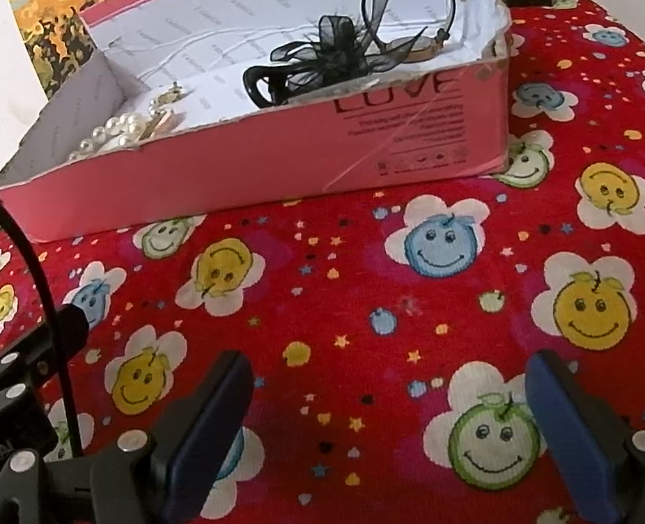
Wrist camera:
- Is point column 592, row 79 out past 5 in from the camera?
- Yes.
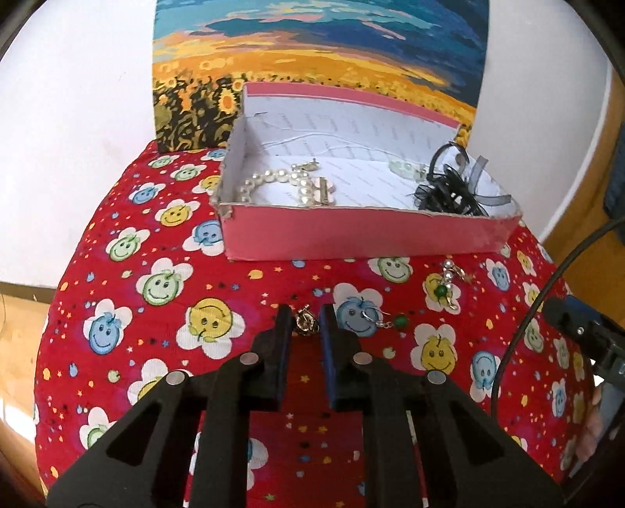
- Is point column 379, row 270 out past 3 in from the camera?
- Yes.
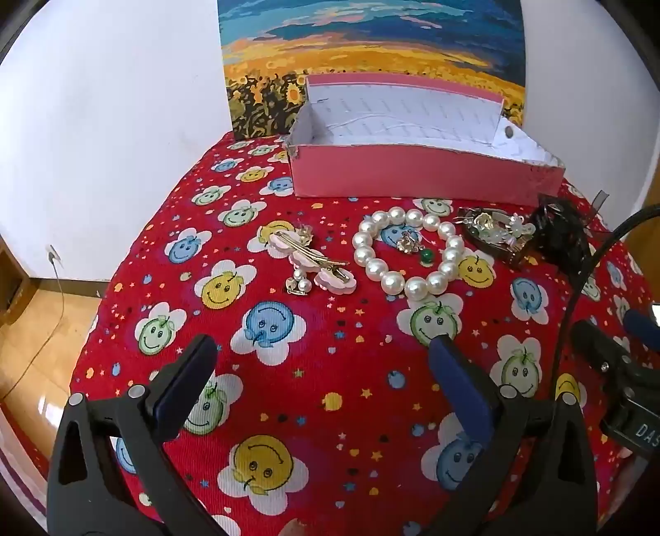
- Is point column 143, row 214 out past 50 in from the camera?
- No.
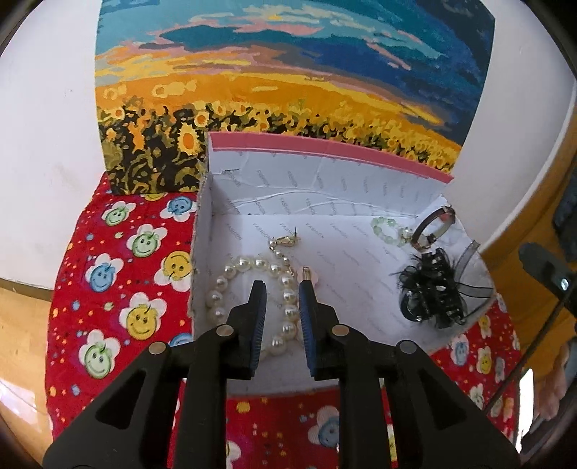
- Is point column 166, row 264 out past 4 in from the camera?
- Yes.
